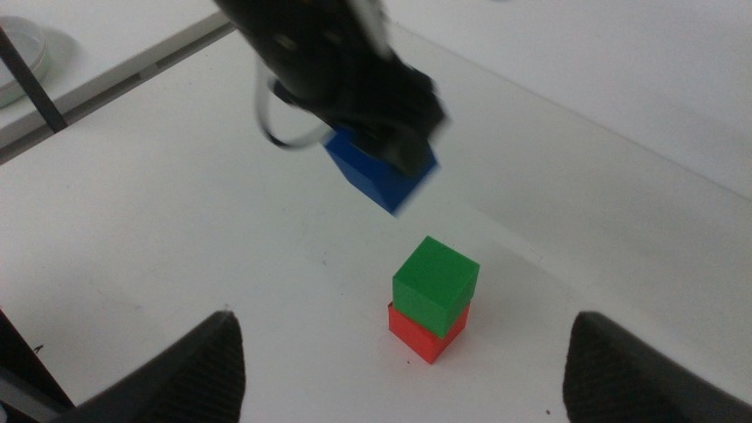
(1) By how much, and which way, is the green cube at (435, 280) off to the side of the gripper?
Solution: 37 millimetres right
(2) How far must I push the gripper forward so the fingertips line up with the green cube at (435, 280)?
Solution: roughly 259 millimetres
